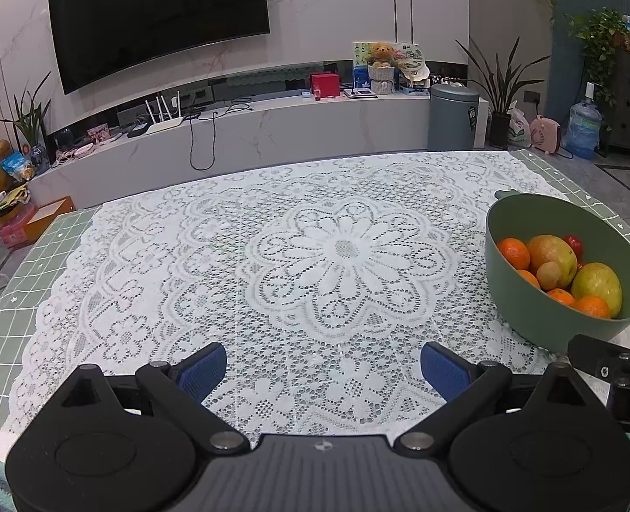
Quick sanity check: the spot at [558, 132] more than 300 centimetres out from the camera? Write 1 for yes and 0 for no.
0

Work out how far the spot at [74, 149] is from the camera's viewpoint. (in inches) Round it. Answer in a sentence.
The camera is separated from the spot at [74, 149] by 59 inches.

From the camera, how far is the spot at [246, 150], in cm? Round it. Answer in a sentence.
The spot at [246, 150] is at a depth of 156 centimetres.

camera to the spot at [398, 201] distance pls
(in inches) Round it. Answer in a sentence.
In this image, the depth of the spot at [398, 201] is roughly 19 inches.

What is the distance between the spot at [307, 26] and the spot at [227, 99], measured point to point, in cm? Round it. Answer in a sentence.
The actual distance between the spot at [307, 26] and the spot at [227, 99] is close to 61 centimetres.

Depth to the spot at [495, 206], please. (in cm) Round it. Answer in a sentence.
The spot at [495, 206] sits 30 centimetres from the camera.

